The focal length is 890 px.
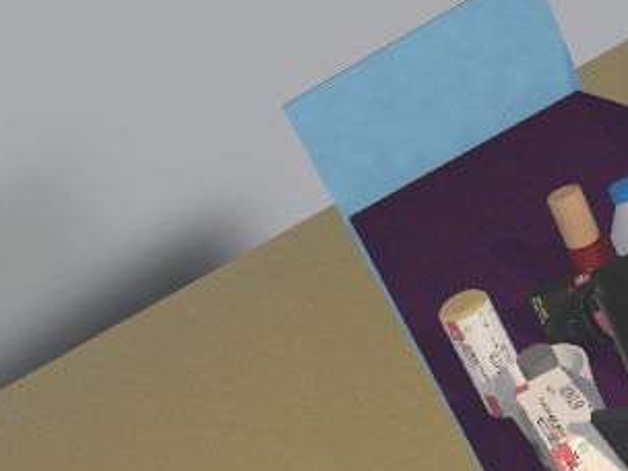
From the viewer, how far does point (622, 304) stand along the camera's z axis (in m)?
0.790

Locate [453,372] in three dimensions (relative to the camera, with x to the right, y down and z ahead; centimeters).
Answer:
(16.8, 16.5, 105.3)

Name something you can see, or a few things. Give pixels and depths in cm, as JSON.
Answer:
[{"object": "can", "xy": [480, 343], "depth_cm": 88.0}, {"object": "cylinder", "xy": [573, 215], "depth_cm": 95.2}]

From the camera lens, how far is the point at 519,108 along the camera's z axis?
5.863 ft

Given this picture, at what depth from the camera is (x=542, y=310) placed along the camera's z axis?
961 mm

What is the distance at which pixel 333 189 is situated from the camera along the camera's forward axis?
1.794 m

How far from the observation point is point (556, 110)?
1.739m

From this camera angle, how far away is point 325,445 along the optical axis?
2.858 metres

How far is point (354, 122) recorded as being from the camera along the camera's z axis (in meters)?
1.763

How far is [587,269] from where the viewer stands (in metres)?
0.969
